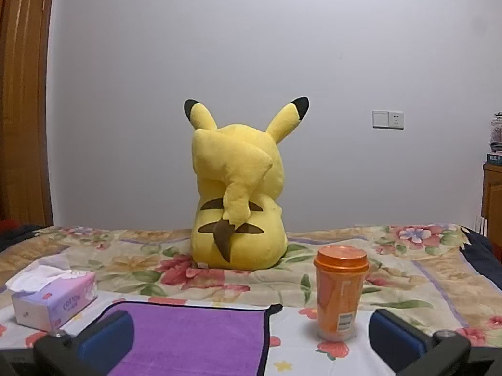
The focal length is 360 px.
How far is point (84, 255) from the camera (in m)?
0.94
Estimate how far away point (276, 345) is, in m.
0.51
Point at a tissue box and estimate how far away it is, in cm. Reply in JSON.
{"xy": [46, 309], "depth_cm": 49.7}
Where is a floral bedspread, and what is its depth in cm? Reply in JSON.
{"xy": [421, 277], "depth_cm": 78.7}
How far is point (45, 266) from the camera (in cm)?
59.8
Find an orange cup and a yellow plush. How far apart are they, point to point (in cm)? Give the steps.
Orange cup: pixel (341, 266), depth ≈ 48.8 cm
Yellow plush: pixel (236, 160), depth ≈ 80.3 cm
Gap across the image ≈ 26.5 cm
Depth gap = 80.3 - 48.8 = 31.5 cm
Straight-line distance = sqrt(gap across the image^2 + depth gap^2) = sqrt(26.5^2 + 31.5^2) = 41.2 cm
